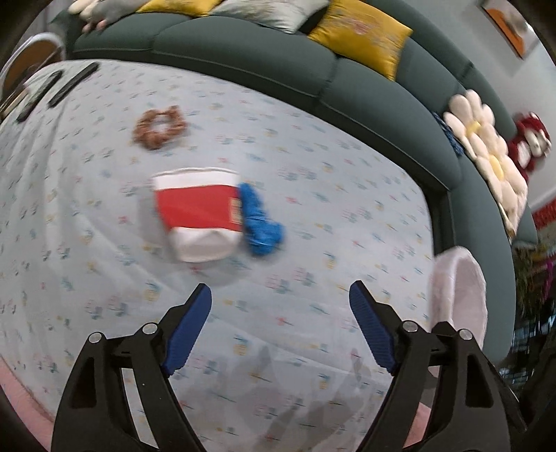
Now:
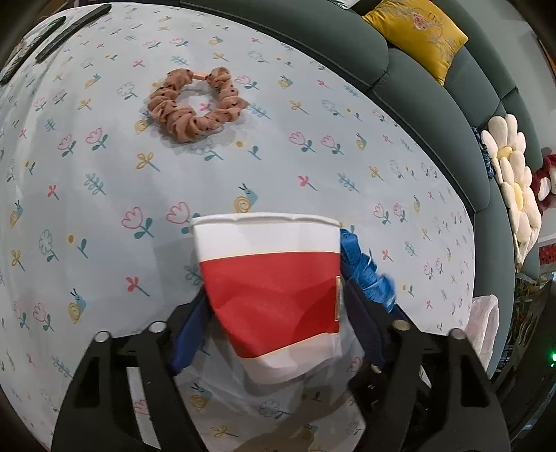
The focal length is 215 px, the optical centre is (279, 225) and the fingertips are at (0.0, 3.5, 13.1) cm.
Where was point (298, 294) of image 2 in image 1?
[206, 206]
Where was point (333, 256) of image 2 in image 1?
[227, 190]
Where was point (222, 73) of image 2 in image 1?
[173, 108]
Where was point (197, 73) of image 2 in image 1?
[159, 111]
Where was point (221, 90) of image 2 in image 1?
[173, 119]
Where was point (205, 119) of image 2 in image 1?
[163, 135]
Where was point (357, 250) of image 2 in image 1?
[249, 195]
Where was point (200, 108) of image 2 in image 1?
[163, 130]
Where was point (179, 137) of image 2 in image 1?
[150, 146]
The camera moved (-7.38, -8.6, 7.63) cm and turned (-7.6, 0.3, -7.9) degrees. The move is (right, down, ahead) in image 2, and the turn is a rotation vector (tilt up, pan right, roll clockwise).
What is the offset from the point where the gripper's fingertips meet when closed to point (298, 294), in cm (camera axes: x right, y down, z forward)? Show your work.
In image 1: (206, 206)
Lens distortion: small
Corrected for the turn = (206, 206) rotated by (7.6, -0.3, 7.9) degrees = (208, 166)
Disparity in y = 166 − 294 = -128 px
Pixels from centre = 166 − 225 = -59 px
Depth = (focal length × move down − pixels from centre × move ahead) / disparity = (215 × (-8.6) − (-59) × 7.63) / (-128) = (-1849 − (-450.17)) / (-128) = -1398.83 / (-128) = 10.9 cm
Right of the camera = (x − centre x) × depth / focal length = (298 − 279) × 10.9 / 215 = 1.0 cm
Down from the camera = (y − centre y) × depth / focal length = (294 − 225) × 10.9 / 215 = 3.5 cm
Offset = (right, down, depth) − fingertips = (1.0, 3.5, 10.9) − (0.0, 3.5, 13.1) = (1.0, 0.0, -2.2) cm
Would the fingertips close on that exact spot? yes
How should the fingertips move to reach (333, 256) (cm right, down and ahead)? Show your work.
In image 1: (227, 190)
Lens distortion: small
Corrected for the turn = (227, 190) rotated by (7.6, -0.3, 7.9) degrees = (232, 153)
Disparity in y = 153 − 256 = -103 px
Pixels from centre = 153 − 225 = -72 px
Depth = (focal length × move down − pixels from centre × move ahead) / disparity = (215 × (-8.6) − (-72) × 7.63) / (-103) = (-1849 − (-549.36)) / (-103) = -1299.64 / (-103) = 12.6 cm
Right of the camera = (x − centre x) × depth / focal length = (333 − 279) × 12.6 / 215 = 3.2 cm
Down from the camera = (y − centre y) × depth / focal length = (256 − 225) × 12.6 / 215 = 1.8 cm
Offset = (right, down, depth) − fingertips = (3.2, 1.8, 12.6) − (0.0, 3.5, 13.1) = (3.2, -1.7, -0.5) cm
Would the fingertips close on that exact spot? maybe
